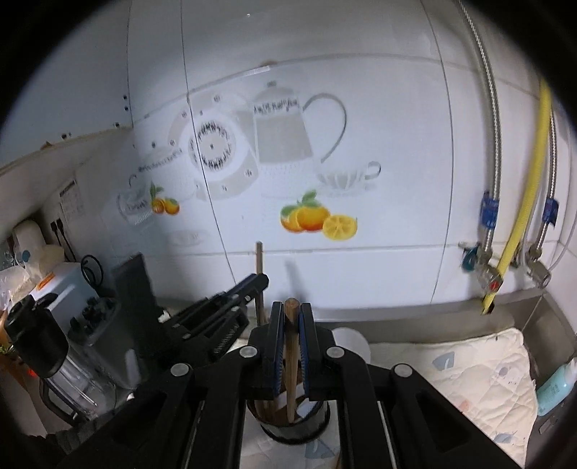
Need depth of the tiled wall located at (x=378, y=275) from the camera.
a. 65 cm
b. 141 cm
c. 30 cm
c
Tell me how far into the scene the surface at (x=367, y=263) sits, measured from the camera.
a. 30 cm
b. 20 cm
a
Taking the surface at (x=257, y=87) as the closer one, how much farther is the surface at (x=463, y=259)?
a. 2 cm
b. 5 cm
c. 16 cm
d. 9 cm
b
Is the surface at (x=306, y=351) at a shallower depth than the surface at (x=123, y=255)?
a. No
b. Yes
b
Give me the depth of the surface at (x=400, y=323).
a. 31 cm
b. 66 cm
a
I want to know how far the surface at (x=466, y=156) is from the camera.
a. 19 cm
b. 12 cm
a
